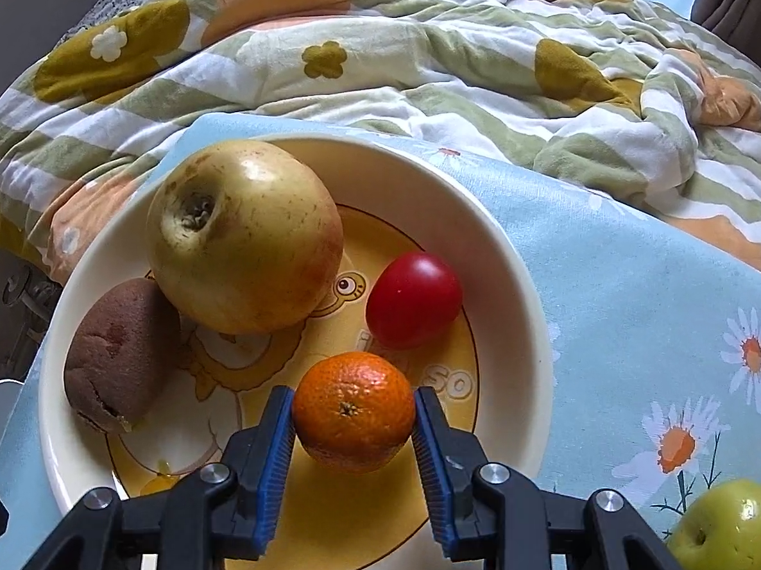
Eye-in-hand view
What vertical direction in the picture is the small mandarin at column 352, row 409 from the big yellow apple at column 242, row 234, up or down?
Down
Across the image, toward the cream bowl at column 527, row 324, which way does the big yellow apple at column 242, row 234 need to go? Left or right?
Right
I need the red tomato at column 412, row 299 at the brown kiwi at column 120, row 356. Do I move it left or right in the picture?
Left
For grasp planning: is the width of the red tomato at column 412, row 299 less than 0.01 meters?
Nope
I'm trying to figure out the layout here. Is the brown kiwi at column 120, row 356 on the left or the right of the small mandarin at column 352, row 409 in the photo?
Left
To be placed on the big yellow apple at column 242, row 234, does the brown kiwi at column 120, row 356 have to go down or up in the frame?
Up
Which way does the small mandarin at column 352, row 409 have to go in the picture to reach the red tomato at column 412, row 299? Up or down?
Up
